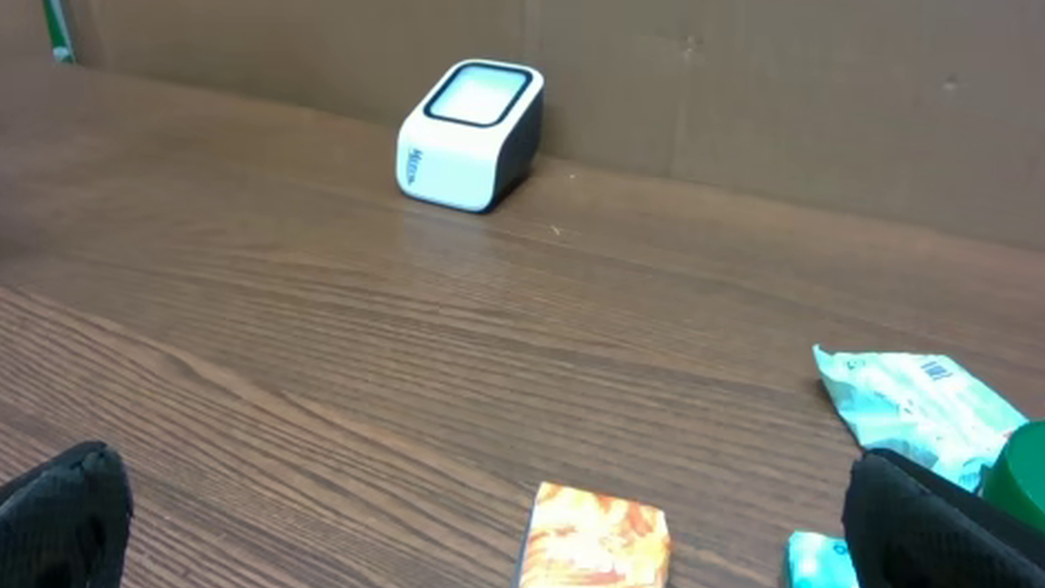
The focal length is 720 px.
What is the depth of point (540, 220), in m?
0.560
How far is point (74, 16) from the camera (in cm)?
98.7
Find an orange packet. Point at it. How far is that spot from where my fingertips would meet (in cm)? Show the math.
Where the fingertips would meet: pixel (502, 483), depth ≈ 9.5 cm
Orange packet: pixel (595, 540), depth ≈ 26.8 cm
Forward = object depth - fingertip depth = 26.8 - 9.5 = 17.3 cm
Right of the fingertips ≈ 3.4 cm
Down from the fingertips ≈ 8.5 cm
Distance = sqrt(forward^2 + right^2 + down^2) = sqrt(17.3^2 + 3.4^2 + 8.5^2) = 19.6 cm
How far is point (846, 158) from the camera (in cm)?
56.4
